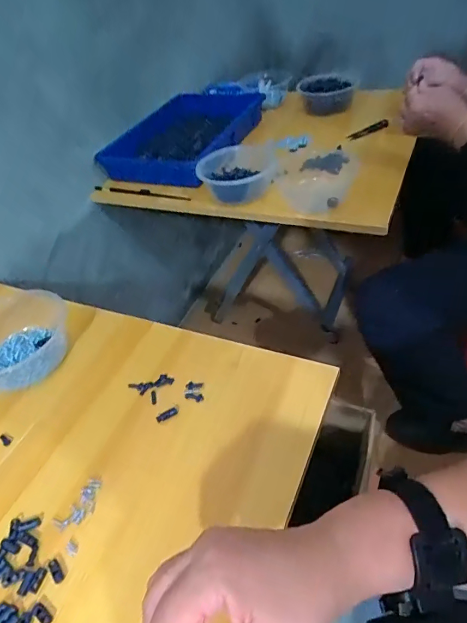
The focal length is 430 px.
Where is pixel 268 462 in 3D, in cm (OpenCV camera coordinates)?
(3.3, 14.3, 40.2)

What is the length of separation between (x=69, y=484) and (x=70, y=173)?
55.7 cm

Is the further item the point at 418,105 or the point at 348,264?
the point at 348,264

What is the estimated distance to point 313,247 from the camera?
123.1 centimetres

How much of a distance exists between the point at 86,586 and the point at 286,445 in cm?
20.6

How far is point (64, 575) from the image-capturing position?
1.163 ft

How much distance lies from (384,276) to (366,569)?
56.3 centimetres

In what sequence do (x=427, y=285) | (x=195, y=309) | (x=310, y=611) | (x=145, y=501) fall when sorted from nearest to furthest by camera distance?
1. (x=310, y=611)
2. (x=145, y=501)
3. (x=427, y=285)
4. (x=195, y=309)

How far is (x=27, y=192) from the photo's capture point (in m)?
0.713

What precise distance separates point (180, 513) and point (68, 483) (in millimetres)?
116

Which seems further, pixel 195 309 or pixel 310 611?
pixel 195 309

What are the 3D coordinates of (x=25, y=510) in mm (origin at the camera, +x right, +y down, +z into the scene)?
(-193, 185, 396)

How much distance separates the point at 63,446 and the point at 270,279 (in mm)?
799

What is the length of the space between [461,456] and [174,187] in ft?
2.528

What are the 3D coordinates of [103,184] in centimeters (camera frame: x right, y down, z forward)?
(-25.1, -24.6, 82.5)

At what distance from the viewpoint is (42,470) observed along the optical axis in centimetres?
42.6

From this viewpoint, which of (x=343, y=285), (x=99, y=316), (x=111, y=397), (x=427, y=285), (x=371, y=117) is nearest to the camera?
(x=111, y=397)

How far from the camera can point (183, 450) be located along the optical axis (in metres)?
0.423

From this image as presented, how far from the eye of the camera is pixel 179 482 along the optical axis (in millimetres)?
403

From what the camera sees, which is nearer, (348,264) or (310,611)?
(310,611)

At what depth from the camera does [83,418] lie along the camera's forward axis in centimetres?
46.8

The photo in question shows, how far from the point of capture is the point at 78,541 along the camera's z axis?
0.371 m

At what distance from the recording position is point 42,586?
1.146 feet
